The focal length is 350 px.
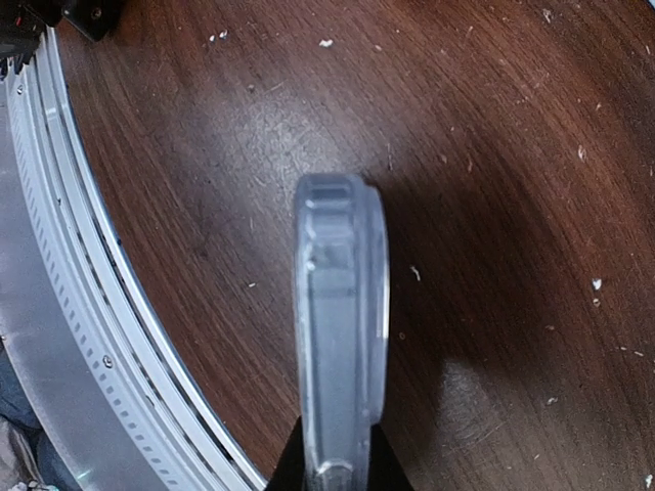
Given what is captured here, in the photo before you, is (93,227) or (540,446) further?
(93,227)

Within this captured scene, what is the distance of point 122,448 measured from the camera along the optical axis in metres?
0.236

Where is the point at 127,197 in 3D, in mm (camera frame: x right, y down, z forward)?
(-112, -25, 166)

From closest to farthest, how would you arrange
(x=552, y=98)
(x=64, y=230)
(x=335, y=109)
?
(x=552, y=98), (x=335, y=109), (x=64, y=230)

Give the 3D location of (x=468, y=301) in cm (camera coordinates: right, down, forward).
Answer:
(4.4, 1.9, 10.5)

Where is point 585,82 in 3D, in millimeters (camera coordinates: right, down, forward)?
(77, -49, 78)

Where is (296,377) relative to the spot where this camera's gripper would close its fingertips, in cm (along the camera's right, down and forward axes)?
(-1.7, 0.2, 4.7)

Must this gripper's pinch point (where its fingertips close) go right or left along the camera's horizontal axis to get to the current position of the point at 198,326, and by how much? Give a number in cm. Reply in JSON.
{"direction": "left", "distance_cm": 6.7}

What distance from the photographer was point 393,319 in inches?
4.60

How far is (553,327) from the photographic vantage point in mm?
95

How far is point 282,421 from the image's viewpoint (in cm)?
14.7

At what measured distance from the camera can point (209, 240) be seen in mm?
145

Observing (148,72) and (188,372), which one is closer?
(148,72)

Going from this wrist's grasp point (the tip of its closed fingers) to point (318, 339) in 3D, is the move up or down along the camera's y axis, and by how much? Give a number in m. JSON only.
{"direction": "up", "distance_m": 0.040}

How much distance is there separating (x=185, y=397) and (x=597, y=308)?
0.665 feet

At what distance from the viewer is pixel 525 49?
0.275 feet

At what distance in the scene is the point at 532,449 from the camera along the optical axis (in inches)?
4.04

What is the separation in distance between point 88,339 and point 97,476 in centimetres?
28.0

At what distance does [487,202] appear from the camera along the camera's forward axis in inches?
3.86

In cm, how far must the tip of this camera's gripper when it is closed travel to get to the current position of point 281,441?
7.8

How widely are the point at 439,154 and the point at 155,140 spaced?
131mm

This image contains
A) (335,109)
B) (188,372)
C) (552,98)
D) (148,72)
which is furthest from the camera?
(188,372)

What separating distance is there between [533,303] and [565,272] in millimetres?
14

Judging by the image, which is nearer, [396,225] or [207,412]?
[396,225]

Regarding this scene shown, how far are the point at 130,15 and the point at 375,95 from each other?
0.161 m

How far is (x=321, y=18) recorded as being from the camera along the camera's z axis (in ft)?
0.352
